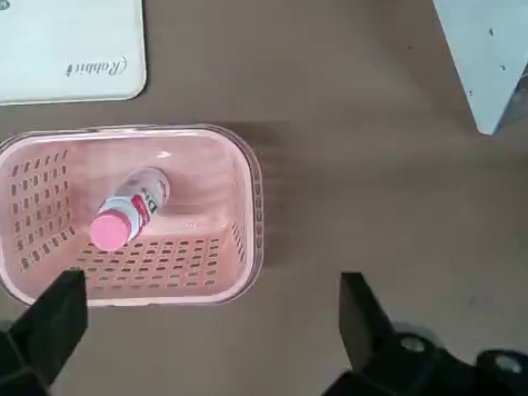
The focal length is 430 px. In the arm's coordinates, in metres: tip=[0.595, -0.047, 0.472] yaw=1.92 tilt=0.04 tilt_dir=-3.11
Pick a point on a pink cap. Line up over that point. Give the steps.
Pink cap: pixel (109, 231)
Where the gripper would land: (232, 160)
Offset right in the image: about -0.123 m
Offset up in the image: about -0.067 m
Image right, in the arm's axes = (cos(yaw), sin(yaw)) = (cos(1.92), sin(1.92)) = (-0.342, 0.940)
Image up, in the arm's axes = (-sin(yaw), cos(yaw)) = (-0.940, -0.342)
Move = offset right * image right + offset up * image up = -0.123 * (-0.342, 0.940) + (-0.067) * (-0.940, -0.342) = (0.105, -0.093) m
New position = tip + move = (0.595, -0.047) + (0.105, -0.093) = (0.700, -0.140) m
Length of the move = sqrt(0.105^2 + (-0.093)^2) = 0.140 m
Lined up already (within 0.02 m)? 0.140 >= 0.02, so no
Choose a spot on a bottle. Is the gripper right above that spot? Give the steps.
Bottle: pixel (139, 198)
Where the gripper would land: (232, 160)
Offset right in the image: about -0.106 m
Offset up in the image: about -0.045 m
Image right, in the arm's axes = (cos(yaw), sin(yaw)) = (cos(1.92), sin(1.92)) = (-0.342, 0.940)
Image up, in the arm's axes = (-sin(yaw), cos(yaw)) = (-0.940, -0.342)
Move = offset right * image right + offset up * image up = -0.106 * (-0.342, 0.940) + (-0.045) * (-0.940, -0.342) = (0.079, -0.084) m
New position = tip + move = (0.595, -0.047) + (0.079, -0.084) = (0.674, -0.131) m
Length of the move = sqrt(0.079^2 + (-0.084)^2) = 0.115 m
Lined up (within 0.02 m)? 0.115 >= 0.02, so no
